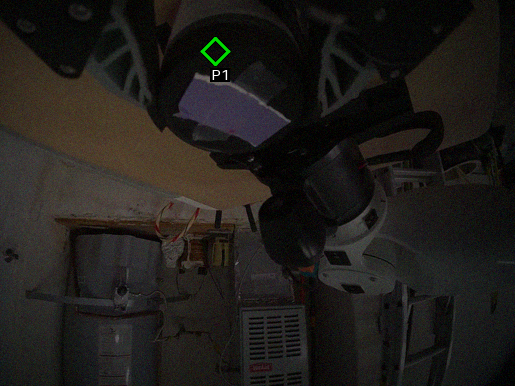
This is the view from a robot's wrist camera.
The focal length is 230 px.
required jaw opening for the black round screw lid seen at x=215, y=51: 5.9 cm.
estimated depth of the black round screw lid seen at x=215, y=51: 7.4 cm.
